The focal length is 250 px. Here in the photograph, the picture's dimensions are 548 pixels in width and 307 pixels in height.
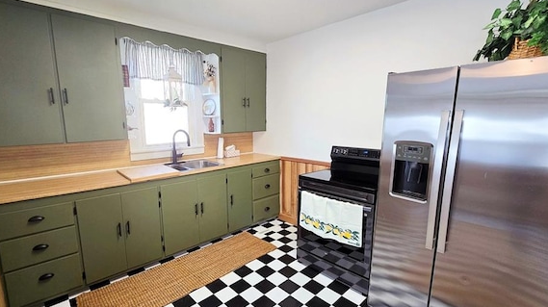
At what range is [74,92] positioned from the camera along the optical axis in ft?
6.83

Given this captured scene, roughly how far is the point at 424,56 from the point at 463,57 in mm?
290

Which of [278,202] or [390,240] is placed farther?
[278,202]

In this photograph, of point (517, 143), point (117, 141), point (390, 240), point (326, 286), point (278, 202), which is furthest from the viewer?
point (278, 202)

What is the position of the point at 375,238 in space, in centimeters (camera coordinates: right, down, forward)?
(73, 62, 187)

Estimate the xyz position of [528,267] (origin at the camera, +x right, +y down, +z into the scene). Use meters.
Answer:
(1.25, 0.56, 1.29)

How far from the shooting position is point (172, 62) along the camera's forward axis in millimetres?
2844

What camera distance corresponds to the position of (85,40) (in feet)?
6.90

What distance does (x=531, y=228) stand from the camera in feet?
4.18

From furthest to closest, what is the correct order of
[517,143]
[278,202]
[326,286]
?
[278,202]
[326,286]
[517,143]

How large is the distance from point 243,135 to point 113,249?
2.18m

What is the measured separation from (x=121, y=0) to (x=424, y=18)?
261cm

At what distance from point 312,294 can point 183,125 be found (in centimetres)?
234

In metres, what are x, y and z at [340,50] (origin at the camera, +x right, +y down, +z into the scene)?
(0.72, -1.12, 2.81)

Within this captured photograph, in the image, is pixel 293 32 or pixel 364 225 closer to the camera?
pixel 364 225

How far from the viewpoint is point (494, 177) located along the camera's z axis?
52.9 inches

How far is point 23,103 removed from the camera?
1863 millimetres

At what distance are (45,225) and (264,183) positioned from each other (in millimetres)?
2188

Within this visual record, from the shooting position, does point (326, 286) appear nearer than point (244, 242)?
Yes

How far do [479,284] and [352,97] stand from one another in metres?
1.89

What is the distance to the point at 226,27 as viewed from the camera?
9.49 ft

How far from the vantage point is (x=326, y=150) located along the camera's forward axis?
9.96 ft

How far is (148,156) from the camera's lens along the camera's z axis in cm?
286
